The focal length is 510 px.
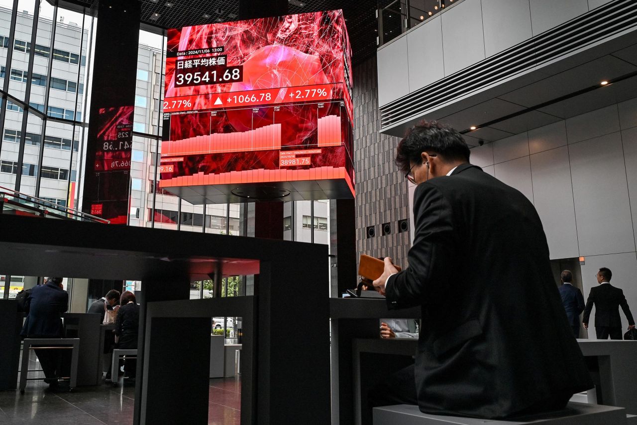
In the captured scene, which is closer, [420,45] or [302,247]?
[302,247]

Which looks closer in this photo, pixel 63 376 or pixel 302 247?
pixel 302 247

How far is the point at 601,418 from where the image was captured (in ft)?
3.79

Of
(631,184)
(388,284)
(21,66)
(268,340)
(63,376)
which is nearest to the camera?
(268,340)

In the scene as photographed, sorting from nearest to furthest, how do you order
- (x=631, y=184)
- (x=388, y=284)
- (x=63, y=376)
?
(x=388, y=284), (x=63, y=376), (x=631, y=184)

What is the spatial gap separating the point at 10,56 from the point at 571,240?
11.0m

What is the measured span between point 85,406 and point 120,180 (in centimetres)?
718

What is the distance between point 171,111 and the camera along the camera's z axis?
8.45 m

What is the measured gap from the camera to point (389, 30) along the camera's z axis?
9242mm

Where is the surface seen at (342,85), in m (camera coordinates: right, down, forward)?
(0.39, -2.02, 8.12)

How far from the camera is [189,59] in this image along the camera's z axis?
8.61 metres

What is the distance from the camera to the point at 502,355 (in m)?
1.04

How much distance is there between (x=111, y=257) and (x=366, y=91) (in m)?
15.1

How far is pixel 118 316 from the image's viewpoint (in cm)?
643

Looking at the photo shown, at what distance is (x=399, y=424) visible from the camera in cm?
114

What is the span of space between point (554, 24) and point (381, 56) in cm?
344

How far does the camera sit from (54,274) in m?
1.55

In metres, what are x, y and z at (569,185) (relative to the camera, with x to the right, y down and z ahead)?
(4.03, -0.44, 8.16)

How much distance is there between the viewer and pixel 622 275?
7332 mm

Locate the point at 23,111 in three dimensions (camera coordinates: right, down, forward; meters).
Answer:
(-6.21, -2.12, 10.71)

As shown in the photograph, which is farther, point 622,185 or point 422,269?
point 622,185

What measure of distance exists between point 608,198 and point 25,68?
11.4 m

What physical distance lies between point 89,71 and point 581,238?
11.4 m
